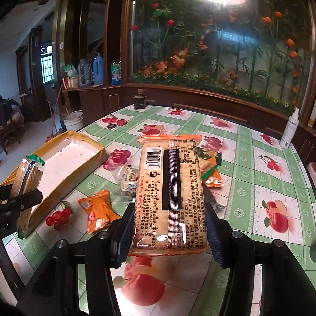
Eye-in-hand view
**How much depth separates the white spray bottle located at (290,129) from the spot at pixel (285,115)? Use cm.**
Close to 50.6 cm.

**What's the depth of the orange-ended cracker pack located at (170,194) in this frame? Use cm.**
It's roughly 11.0 cm from the lens.

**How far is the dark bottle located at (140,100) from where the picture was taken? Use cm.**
65.8 cm.

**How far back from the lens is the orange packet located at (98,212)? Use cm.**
I'd estimate 22.2 cm.

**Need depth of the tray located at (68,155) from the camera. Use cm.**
Looks like 37.8 cm.

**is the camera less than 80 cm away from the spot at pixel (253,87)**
no

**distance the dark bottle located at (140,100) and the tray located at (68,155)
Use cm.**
Roughly 42.0 cm.

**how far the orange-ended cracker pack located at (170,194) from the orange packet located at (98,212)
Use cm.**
Looks like 16.6 cm.

